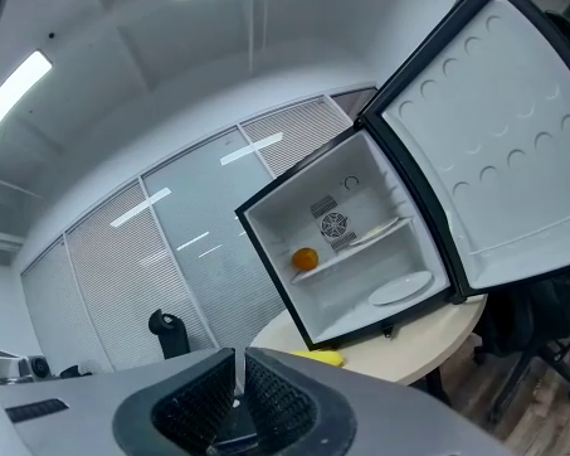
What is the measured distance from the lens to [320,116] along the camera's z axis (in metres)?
2.00

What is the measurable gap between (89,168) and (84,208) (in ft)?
1.68

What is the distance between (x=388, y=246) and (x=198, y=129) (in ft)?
6.46

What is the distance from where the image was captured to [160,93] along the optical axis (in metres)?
1.81

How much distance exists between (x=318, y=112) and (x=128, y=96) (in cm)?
238.1

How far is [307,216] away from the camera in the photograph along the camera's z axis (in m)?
0.68

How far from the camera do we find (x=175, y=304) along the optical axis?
4.248 ft

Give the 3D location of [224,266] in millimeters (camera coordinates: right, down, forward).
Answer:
(-482, 306, 1451)

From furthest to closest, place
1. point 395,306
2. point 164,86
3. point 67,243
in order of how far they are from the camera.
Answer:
1. point 164,86
2. point 67,243
3. point 395,306

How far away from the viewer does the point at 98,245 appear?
4.225 ft

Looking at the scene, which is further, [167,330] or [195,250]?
[195,250]

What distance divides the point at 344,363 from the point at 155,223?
171.1cm

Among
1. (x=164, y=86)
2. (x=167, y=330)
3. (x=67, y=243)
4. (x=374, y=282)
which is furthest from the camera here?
(x=164, y=86)

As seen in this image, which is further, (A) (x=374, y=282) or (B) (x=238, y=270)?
(B) (x=238, y=270)

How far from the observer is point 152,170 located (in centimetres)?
156.0

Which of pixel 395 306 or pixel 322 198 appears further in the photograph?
pixel 322 198

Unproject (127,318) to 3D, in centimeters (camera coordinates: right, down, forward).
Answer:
(-135.9, 77.2, 117.5)

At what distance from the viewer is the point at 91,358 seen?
964 millimetres

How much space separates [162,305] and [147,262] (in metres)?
0.41

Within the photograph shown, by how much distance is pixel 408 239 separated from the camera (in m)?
0.52

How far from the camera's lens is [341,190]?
64.9 centimetres

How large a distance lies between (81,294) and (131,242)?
0.82 metres

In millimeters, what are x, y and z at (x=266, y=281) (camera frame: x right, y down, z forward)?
(-143, 426, 1477)
